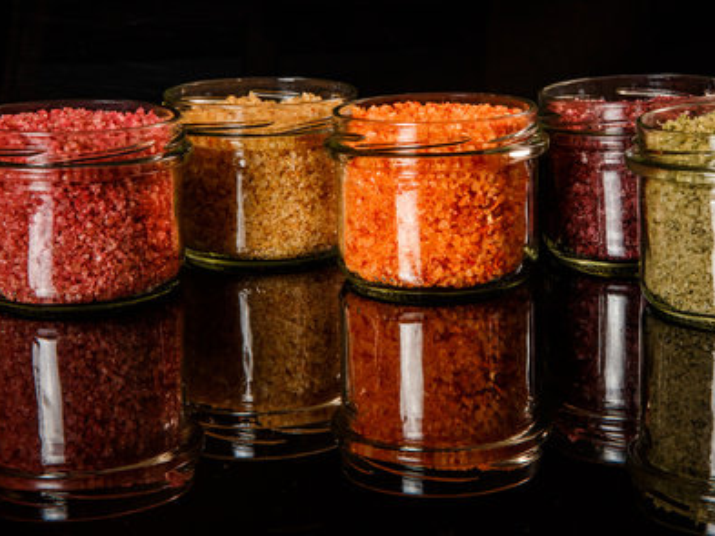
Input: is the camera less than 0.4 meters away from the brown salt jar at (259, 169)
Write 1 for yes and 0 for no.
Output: 0
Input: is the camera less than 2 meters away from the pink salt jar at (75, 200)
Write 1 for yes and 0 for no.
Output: 1
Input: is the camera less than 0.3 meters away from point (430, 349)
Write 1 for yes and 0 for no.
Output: 0
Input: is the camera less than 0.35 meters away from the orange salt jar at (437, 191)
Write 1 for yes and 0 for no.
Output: 0
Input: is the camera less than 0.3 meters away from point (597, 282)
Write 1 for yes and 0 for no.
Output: 0
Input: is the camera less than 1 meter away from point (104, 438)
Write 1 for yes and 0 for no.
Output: 1
